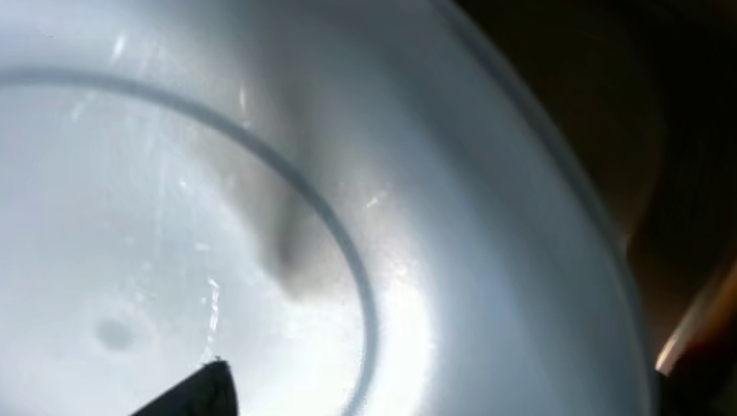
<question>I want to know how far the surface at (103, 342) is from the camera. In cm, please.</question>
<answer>12.1 centimeters</answer>
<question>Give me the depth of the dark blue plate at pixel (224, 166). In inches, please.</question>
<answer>3.9 inches</answer>
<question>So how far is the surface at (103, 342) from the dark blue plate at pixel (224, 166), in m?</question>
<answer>0.053 meters</answer>
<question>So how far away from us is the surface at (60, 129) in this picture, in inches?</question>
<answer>3.9 inches</answer>
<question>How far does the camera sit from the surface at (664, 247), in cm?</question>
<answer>11.0 centimeters</answer>
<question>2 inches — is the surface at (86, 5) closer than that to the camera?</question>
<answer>no</answer>
